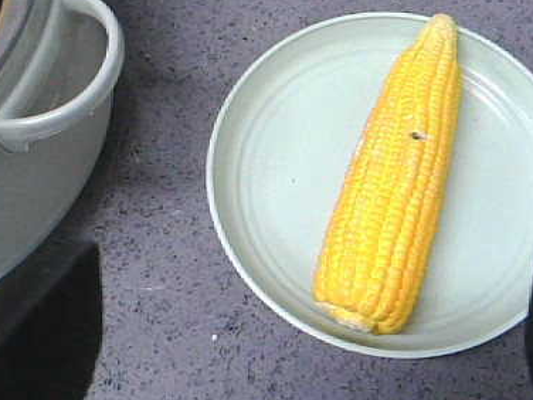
Where in 3D space is the corn, relative to the camera? Use the camera axes x right, y down, z forward and give the answer in m.
Answer: [0.022, 0.068, 0.321]
